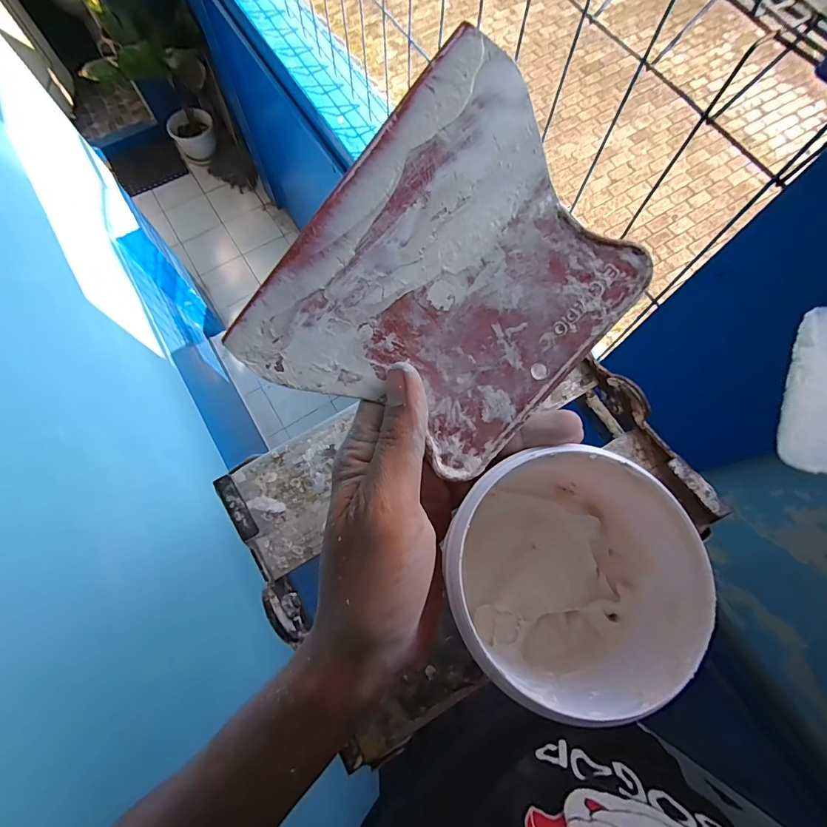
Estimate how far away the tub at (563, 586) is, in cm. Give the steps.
Edges: (580, 444), (580, 726)
True size ~ 15.2 cm
Size in the image = 726 - 444 = 282 px
Focal length ~ 420 px
Distance = focal length * true size / size in the image = 420 * 15.2 / 282 = 22.6 cm
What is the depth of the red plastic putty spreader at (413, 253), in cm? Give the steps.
Edges: (505, 52), (260, 377)
True size ~ 18.1 cm
Size in the image = sqrt((505 - 260)**2 + (377 - 52)**2) = 407 px
Distance = focal length * true size / size in the image = 420 * 18.1 / 407 = 18.7 cm
